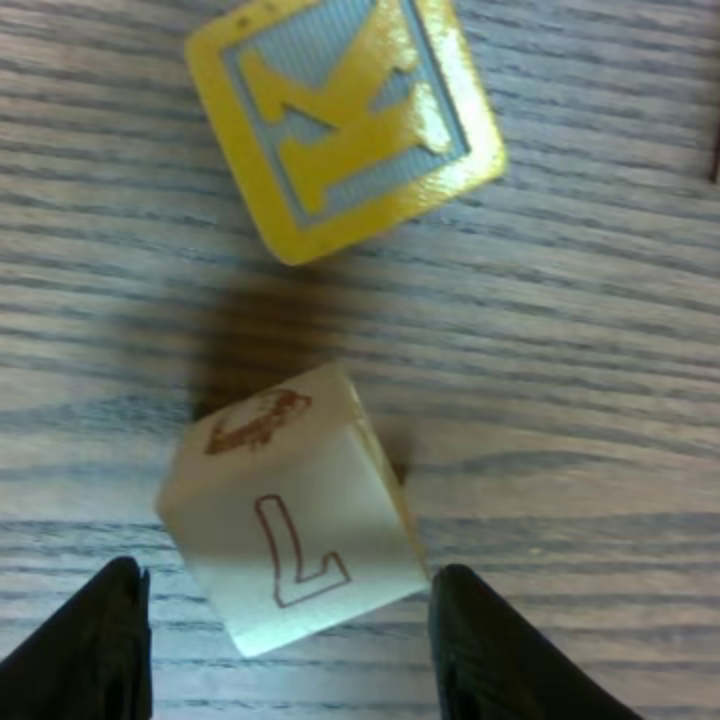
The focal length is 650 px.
### How far is it from the fingertips to the cream cube seen at (283, 513) (mm)?
approx. 15 mm

### Give the along-axis distance from the fingertip plane to the yellow cube seen at (341, 91). In mm, please.
approx. 8 mm

### From the wrist cam's point of view, where is the yellow cube seen at (341, 91) relative to the gripper's aim, horizontally and vertically (mm)?
4 mm to the right, 68 mm up

